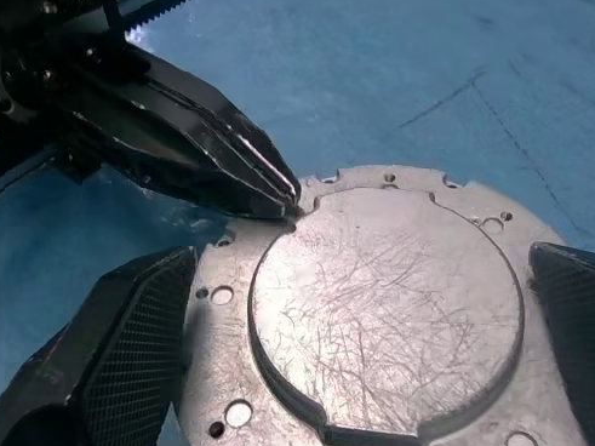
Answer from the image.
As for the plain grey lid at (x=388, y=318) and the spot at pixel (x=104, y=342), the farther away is the plain grey lid at (x=388, y=318).
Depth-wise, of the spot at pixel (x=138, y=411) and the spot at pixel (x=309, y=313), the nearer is the spot at pixel (x=138, y=411).
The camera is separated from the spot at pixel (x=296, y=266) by 10.3 centimetres.
